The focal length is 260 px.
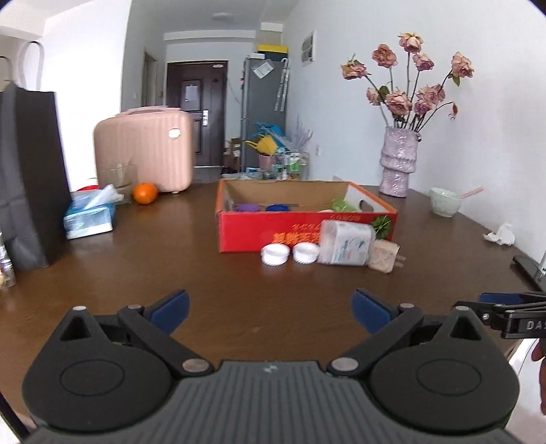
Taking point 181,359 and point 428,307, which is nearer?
point 181,359

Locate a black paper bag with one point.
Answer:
(27,171)

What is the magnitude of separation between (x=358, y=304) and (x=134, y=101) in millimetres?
3485

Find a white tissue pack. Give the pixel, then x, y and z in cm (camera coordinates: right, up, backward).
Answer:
[345, 243], at (11.0, -2.3, -37.0)

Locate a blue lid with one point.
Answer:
(277, 207)

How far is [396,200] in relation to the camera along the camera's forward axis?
77.6cm

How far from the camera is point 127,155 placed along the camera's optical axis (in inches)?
23.65

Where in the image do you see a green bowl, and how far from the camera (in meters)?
(445, 202), 0.633 meters

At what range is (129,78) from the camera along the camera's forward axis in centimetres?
230.3

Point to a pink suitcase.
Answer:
(147,150)

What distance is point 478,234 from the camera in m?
0.54

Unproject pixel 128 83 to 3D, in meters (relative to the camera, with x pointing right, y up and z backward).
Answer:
(-1.694, 1.714, -2.318)

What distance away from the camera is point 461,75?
49.4 cm

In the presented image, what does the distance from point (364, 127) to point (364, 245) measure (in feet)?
4.12

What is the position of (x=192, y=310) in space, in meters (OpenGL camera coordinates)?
(-0.095, -0.098, -0.284)

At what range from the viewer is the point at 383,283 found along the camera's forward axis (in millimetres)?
351

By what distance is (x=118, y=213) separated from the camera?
21.38 inches

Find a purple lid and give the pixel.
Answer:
[248,207]

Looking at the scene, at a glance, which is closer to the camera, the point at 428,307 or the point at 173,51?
the point at 428,307

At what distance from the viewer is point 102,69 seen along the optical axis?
193.2 cm

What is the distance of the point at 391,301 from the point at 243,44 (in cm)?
506.3

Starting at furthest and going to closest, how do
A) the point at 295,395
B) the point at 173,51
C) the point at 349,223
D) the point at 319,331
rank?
the point at 173,51 → the point at 349,223 → the point at 319,331 → the point at 295,395

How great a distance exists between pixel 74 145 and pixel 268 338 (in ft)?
10.43
